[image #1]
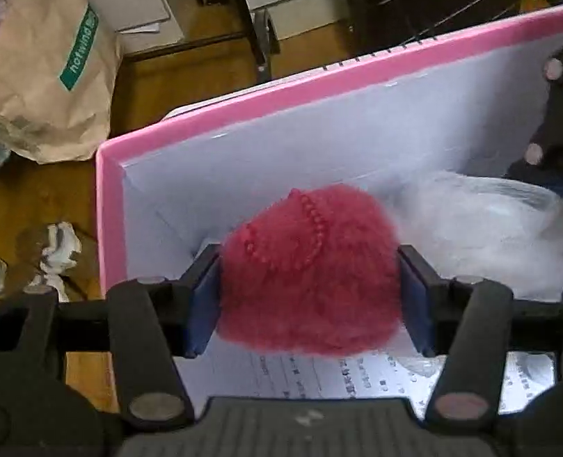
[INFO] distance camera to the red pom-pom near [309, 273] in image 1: 13.8cm
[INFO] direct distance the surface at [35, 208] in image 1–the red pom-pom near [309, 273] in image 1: 111.0cm
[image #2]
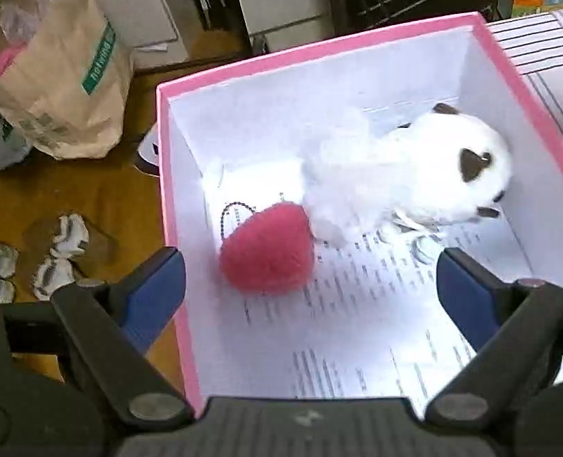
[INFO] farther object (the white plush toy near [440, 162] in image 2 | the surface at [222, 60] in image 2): The surface at [222, 60] in image 2
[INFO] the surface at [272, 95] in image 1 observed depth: 16.2cm
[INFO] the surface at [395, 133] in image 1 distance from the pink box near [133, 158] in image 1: 9.6cm
